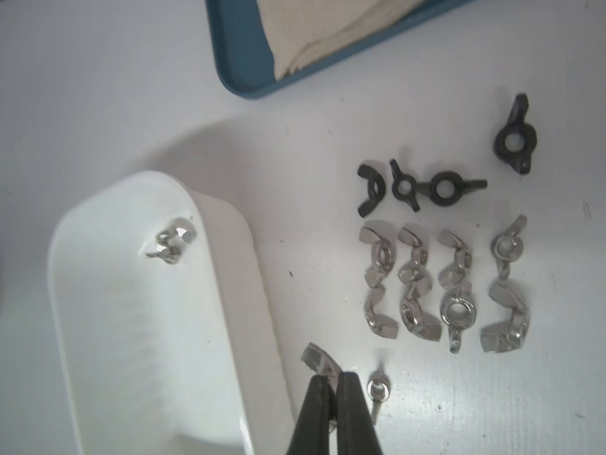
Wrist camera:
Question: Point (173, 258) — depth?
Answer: Approximately 9.2 inches.

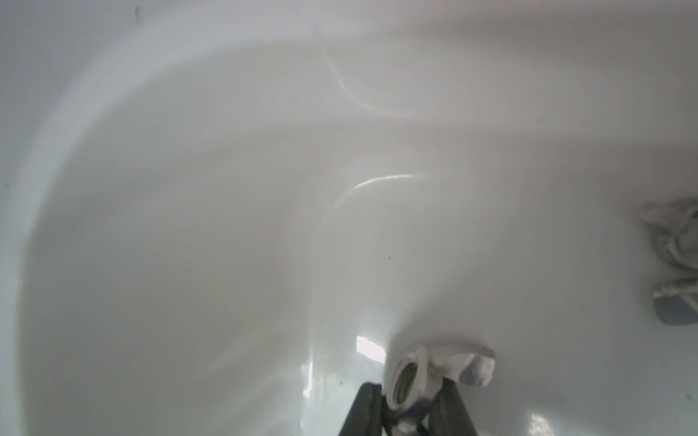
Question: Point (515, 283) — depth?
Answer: Approximately 3.5 inches.

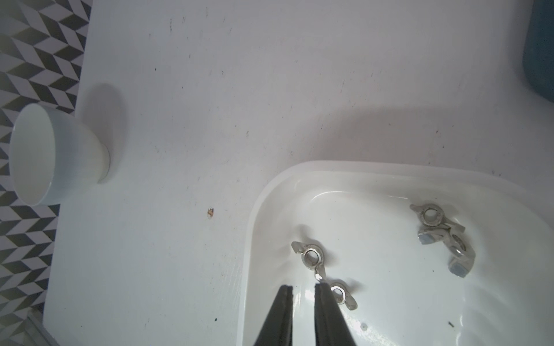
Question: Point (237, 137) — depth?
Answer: Approximately 8.2 inches.

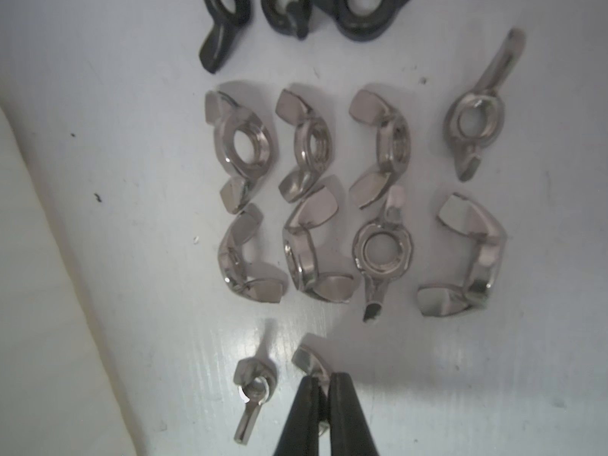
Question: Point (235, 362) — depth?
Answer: Approximately 4.1 inches.

